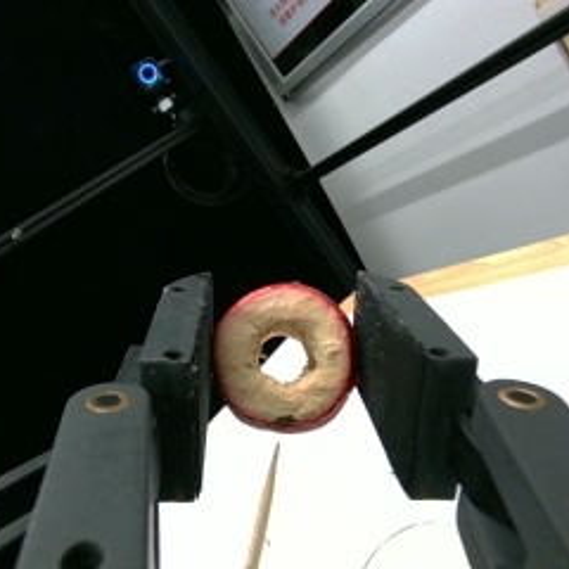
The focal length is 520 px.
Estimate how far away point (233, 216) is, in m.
1.391
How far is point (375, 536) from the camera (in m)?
0.273
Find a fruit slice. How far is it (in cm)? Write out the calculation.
Pixel: (285, 309)
Edge pixels: (280, 285), (287, 430)
Size in pixels = sqrt((287 - 280)^2 + (430 - 285)^2) = 145 px
True size: about 2.4 cm
Distance = focal length * true size / size in pixels = 520 * 2.4 / 145 = 8.6 cm
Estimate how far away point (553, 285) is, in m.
0.368
